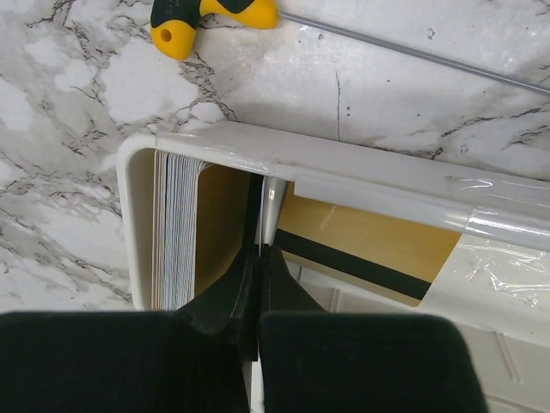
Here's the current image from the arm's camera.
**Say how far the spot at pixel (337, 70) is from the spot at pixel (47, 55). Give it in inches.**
6.3 inches

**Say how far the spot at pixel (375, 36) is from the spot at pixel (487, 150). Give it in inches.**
2.7 inches

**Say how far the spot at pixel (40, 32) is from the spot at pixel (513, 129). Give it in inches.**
9.3 inches

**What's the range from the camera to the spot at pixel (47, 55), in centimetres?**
18.4 centimetres

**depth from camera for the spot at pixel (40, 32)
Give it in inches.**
7.0 inches

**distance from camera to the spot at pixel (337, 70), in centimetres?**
14.7 centimetres

